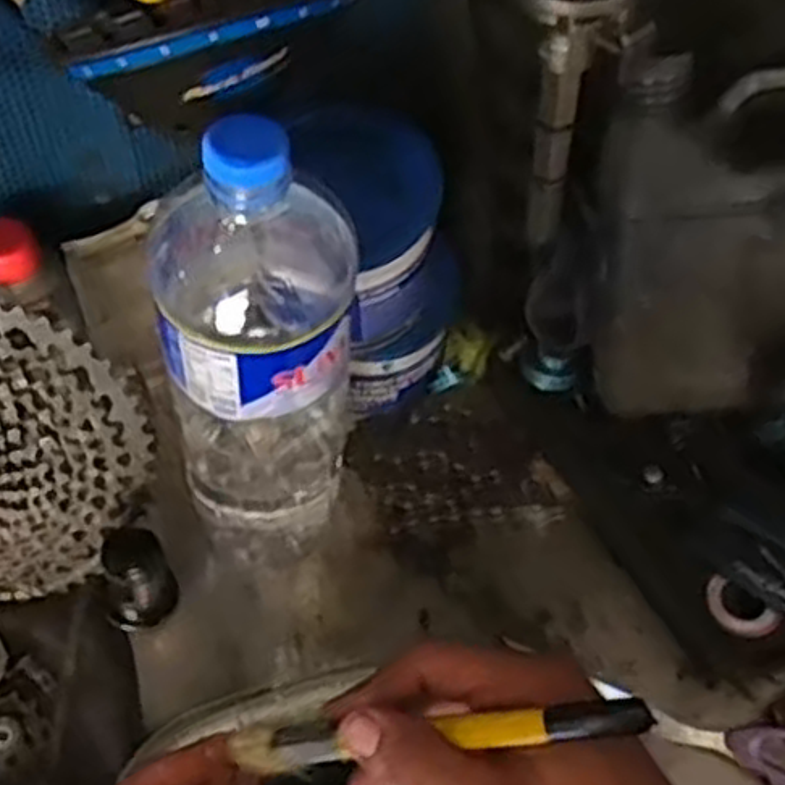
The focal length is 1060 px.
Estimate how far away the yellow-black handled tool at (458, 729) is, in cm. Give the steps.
Edge pixels: (229, 755), (647, 707)
Real size across the line of sight ~ 15.5 cm
Size in the image = sqrt((647 - 229)**2 + (755 - 707)**2) = 421 px
Distance from the camera = focal length * real size / size in the image = 1060 * 15.5 / 421 = 39.0 cm
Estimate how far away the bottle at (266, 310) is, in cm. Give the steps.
Edge pixels: (250, 115), (250, 557)
Real size across the line of sight ~ 21.5 cm
Size in the image = 557 - 115 = 442 px
Distance from the camera = focal length * real size / size in the image = 1060 * 21.5 / 442 = 51.6 cm
